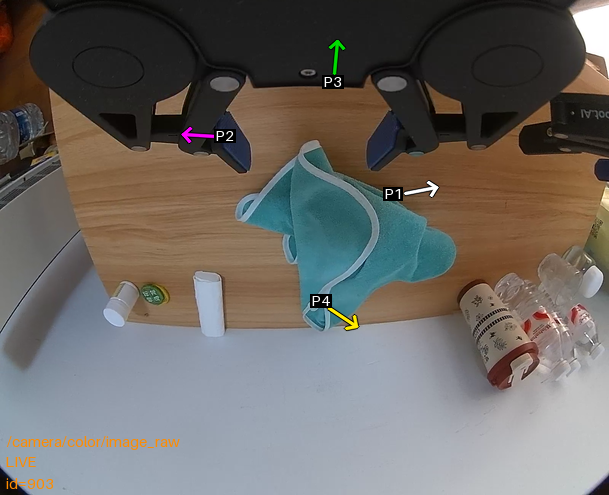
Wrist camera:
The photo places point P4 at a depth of 45 centimeters.
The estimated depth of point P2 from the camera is 8 centimeters.
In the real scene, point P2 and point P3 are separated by 6 centimeters, point to point.
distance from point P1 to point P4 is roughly 26 centimeters
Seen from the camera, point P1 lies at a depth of 33 centimeters.
